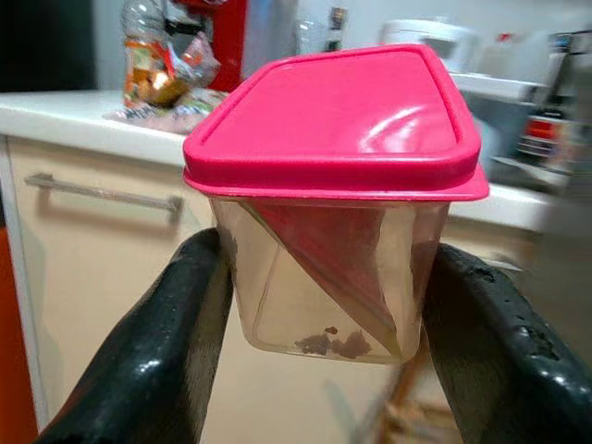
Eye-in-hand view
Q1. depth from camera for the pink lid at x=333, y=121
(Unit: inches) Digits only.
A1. 3.5

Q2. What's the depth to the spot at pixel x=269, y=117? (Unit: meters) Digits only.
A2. 0.098

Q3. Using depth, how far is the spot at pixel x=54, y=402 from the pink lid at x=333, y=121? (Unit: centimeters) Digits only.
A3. 81.7

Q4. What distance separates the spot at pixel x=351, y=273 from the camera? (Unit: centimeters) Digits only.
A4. 9.1

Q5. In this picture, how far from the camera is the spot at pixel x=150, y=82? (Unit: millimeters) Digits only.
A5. 518

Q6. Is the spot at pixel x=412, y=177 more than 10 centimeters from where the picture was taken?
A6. No

